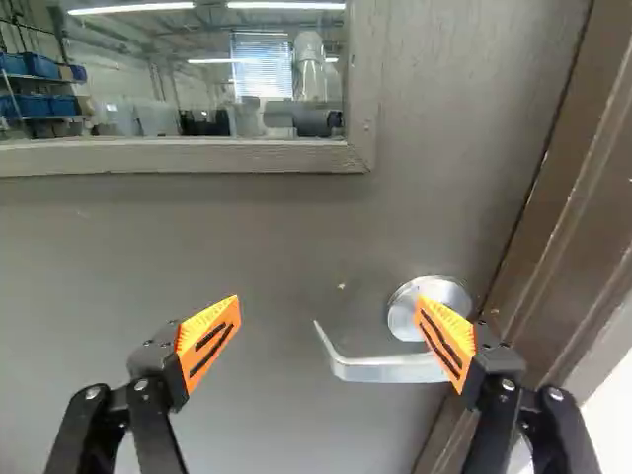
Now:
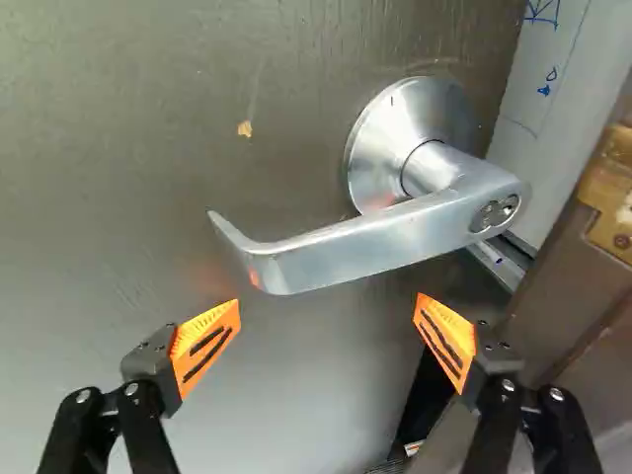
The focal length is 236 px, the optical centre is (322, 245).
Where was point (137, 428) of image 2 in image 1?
on the gripper
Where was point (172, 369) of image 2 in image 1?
on the gripper
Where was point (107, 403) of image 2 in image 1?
on the gripper
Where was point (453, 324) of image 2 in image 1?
on the gripper
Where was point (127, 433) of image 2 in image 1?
on the gripper
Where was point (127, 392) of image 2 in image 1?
on the gripper
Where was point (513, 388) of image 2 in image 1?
on the gripper
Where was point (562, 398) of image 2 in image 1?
on the gripper
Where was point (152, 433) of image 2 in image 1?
on the gripper
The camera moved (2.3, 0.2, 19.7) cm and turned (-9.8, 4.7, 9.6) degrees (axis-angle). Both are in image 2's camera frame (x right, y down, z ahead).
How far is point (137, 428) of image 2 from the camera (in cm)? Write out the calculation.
In image 1: it moves with the camera, so can't triangulate
Depth by eye ≈ 8.6 cm
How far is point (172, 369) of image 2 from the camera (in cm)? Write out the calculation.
In image 1: it moves with the camera, so can't triangulate
Depth by eye ≈ 11.2 cm
